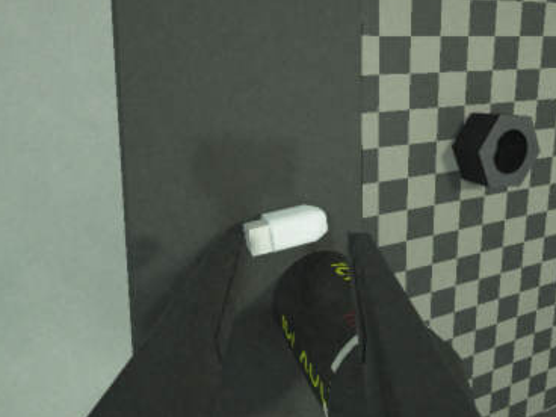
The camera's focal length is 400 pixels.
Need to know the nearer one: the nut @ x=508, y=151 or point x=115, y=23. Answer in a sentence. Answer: Of the nut @ x=508, y=151 and point x=115, y=23, nearest the camera position is point x=115, y=23.
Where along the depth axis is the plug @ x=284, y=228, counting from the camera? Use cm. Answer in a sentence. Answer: From the lens, the plug @ x=284, y=228 is about 17.6 centimetres away.
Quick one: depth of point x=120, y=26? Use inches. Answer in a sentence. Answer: From the viewpoint of this photo, point x=120, y=26 is 5.9 inches away.
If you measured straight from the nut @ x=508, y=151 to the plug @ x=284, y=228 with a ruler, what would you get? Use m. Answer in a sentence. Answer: In the real scene, the nut @ x=508, y=151 and the plug @ x=284, y=228 are separated by 0.140 metres, point to point.
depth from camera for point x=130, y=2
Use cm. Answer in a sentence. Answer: In camera coordinates, point x=130, y=2 has a depth of 14.8 centimetres.
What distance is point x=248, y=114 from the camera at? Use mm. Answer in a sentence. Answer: The z-distance from the camera to point x=248, y=114 is 174 millimetres.
